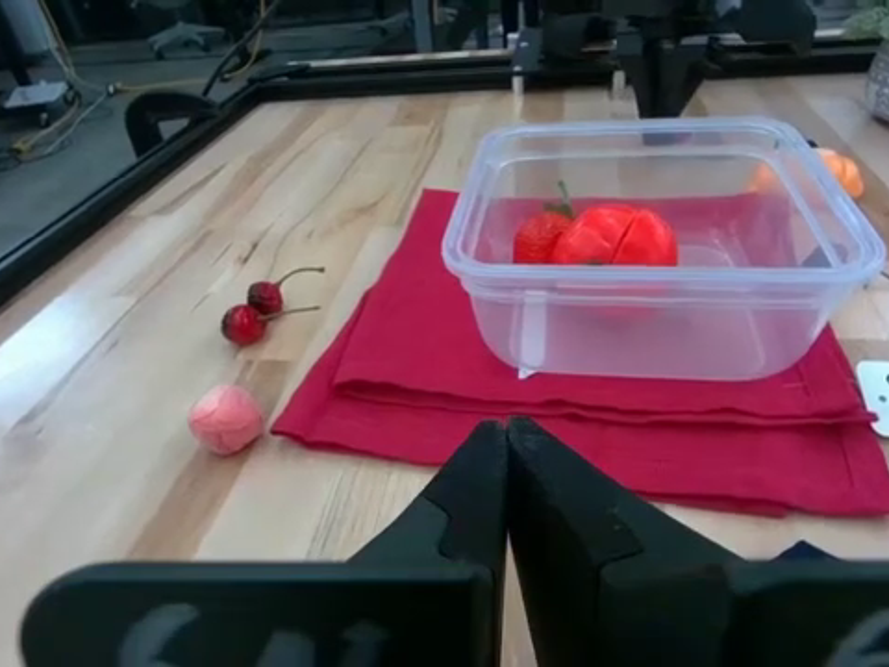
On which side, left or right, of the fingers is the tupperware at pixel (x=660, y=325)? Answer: right
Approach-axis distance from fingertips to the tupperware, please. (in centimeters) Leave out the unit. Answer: 14.5
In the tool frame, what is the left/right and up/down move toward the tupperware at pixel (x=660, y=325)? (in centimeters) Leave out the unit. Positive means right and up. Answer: 8.1, -2.6
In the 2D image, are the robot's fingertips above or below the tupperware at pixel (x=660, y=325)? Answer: below
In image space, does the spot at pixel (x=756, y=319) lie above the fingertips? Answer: yes
